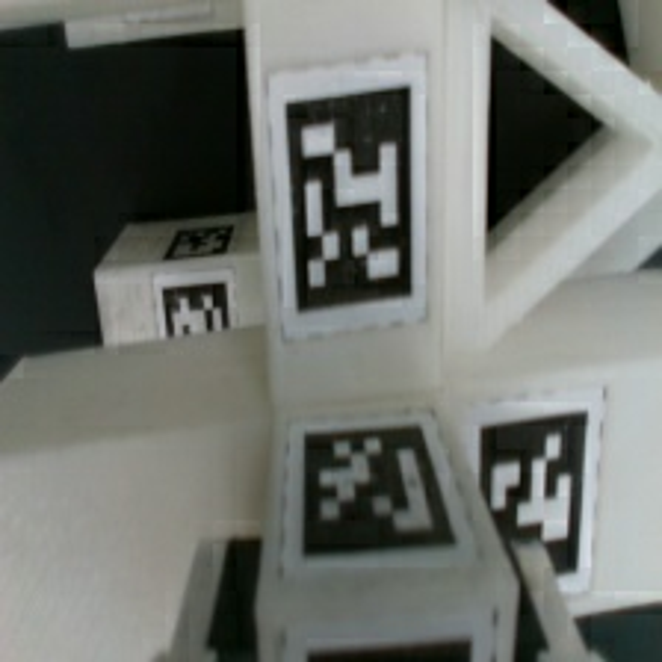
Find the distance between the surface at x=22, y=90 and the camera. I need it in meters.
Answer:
Approximately 0.163 m.
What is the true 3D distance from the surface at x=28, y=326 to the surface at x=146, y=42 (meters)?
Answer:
Approximately 0.076 m.
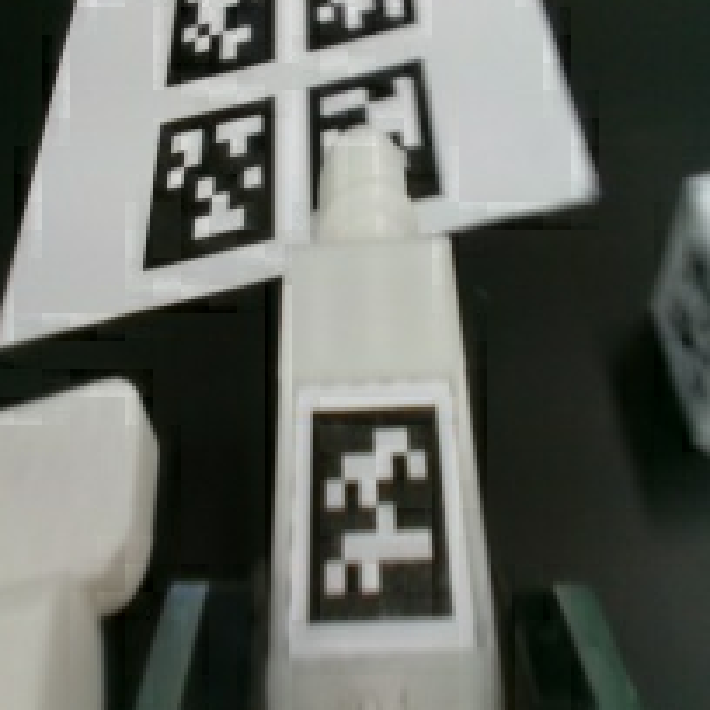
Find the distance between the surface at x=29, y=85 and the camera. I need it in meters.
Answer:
Approximately 0.250 m.
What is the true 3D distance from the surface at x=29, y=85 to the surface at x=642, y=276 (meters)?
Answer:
Approximately 0.257 m.
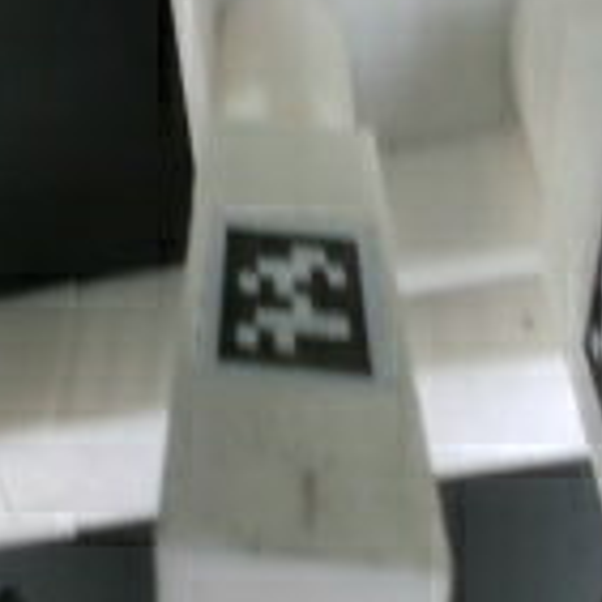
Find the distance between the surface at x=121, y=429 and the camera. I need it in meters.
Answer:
Approximately 0.156 m.
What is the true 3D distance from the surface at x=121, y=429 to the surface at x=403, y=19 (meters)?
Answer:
Approximately 0.083 m.
